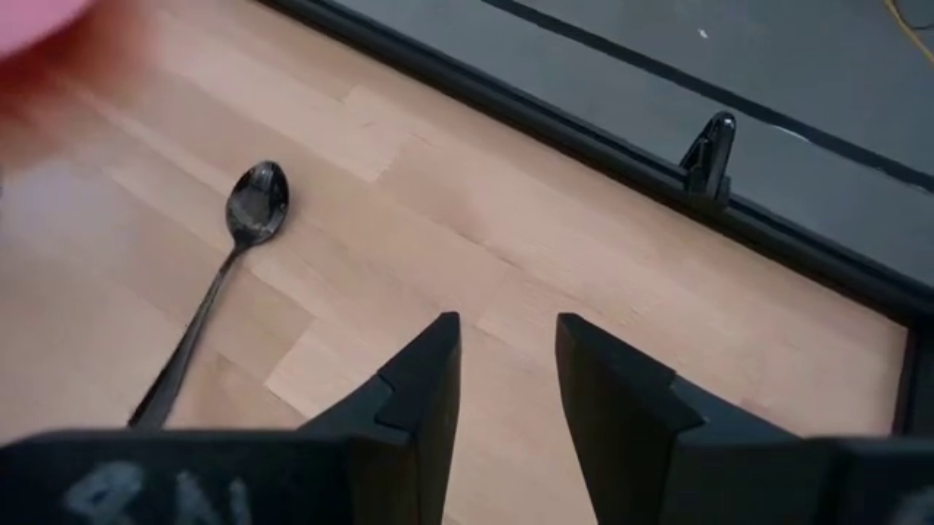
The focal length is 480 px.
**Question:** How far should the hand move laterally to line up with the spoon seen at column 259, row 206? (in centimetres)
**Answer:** Something like 14.0 centimeters left.

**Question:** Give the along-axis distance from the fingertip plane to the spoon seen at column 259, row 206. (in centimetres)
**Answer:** 19.3 centimeters.

